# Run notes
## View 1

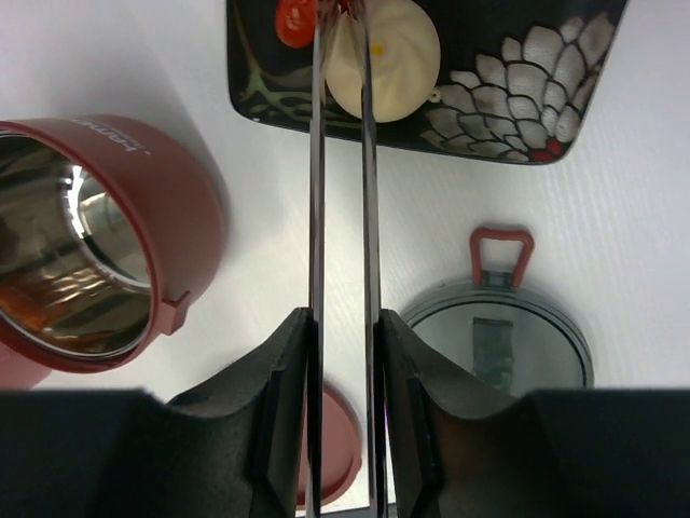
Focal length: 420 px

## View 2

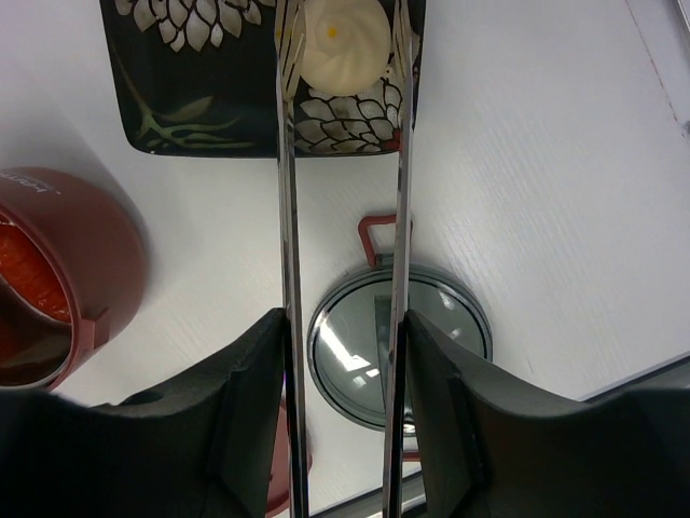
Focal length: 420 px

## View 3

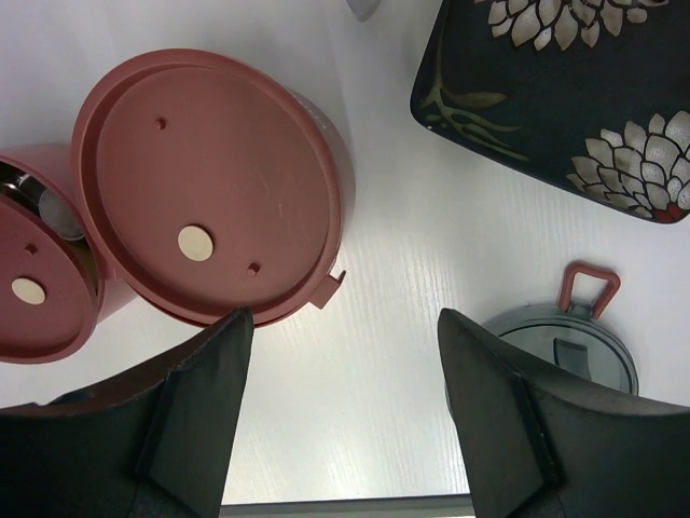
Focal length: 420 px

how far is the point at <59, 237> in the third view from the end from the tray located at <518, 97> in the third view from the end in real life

Around 0.314 metres.

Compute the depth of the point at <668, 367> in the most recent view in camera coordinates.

I'd estimate 0.321 metres.

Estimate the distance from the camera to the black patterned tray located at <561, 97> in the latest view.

Its depth is about 0.261 metres.

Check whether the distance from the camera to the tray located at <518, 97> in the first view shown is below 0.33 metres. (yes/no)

Yes

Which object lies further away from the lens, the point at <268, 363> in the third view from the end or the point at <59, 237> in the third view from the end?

The point at <59, 237> in the third view from the end is further away.

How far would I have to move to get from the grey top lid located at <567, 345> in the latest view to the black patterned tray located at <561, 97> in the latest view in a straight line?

Looks like 0.172 metres.

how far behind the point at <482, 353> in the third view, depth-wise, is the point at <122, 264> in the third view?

About 0.139 metres further away.

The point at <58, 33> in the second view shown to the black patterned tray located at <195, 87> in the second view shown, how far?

It comes to 0.104 metres.

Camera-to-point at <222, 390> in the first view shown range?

Looks like 0.079 metres.

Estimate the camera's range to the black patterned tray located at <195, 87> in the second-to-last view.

It's 0.275 metres away.

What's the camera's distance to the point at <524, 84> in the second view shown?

Somewhere near 0.267 metres.

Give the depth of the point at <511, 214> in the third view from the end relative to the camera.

It's about 0.256 metres away.

